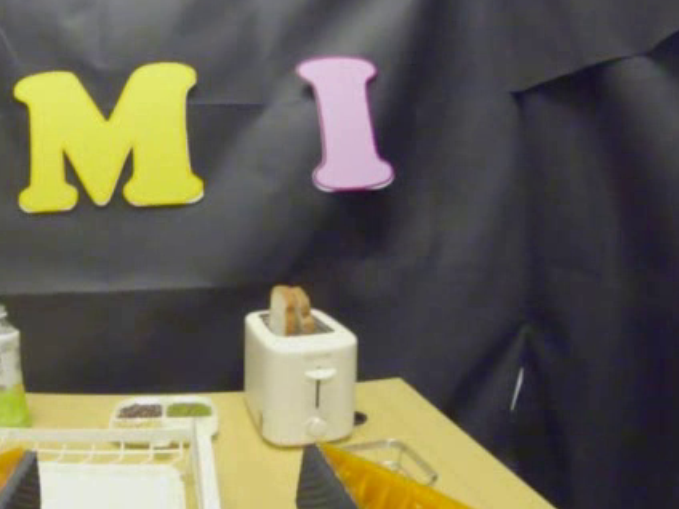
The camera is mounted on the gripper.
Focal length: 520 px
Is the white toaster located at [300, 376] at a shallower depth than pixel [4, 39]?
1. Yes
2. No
1. Yes
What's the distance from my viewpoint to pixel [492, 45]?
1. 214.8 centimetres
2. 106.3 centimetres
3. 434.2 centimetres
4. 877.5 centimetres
2. 106.3 centimetres
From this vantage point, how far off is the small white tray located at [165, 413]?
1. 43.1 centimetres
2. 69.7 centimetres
2. 69.7 centimetres
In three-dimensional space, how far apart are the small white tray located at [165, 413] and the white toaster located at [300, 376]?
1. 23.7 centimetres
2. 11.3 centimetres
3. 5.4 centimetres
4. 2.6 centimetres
1. 23.7 centimetres
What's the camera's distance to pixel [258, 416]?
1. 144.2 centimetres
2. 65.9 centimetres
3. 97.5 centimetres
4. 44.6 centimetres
2. 65.9 centimetres
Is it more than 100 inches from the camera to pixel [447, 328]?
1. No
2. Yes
1. No
